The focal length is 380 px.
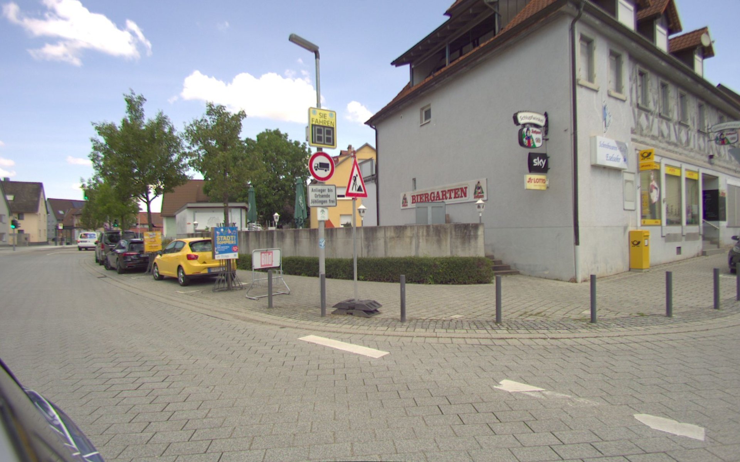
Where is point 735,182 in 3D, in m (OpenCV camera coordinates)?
(18.45, -2.27, 19.13)

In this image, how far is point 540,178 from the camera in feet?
35.9

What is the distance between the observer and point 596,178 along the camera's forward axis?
11222 mm

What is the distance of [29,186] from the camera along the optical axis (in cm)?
6444

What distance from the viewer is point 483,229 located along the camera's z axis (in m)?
11.4

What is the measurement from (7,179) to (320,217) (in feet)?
193

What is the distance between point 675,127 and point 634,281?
8.74 meters

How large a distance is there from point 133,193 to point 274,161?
38.8 m

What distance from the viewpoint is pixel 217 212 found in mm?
25165

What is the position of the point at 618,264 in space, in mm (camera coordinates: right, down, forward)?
(7878, 1042, 11906)

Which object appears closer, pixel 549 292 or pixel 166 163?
pixel 549 292

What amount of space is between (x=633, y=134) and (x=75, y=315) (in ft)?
53.5

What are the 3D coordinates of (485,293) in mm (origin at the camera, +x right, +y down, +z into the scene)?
(2813, 1442, 8936)

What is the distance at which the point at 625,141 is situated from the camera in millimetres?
12095

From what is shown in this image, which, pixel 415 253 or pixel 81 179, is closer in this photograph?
pixel 415 253

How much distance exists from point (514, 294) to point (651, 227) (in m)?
8.01

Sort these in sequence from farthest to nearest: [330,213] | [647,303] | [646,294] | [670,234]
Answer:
[330,213], [670,234], [646,294], [647,303]

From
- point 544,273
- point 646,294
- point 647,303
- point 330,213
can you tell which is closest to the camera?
point 647,303

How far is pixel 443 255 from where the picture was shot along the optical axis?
450 inches

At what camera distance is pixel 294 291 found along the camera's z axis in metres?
10.0

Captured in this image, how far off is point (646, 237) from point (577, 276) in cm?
367

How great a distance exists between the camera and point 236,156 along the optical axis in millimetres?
9936

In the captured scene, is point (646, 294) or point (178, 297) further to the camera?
point (178, 297)
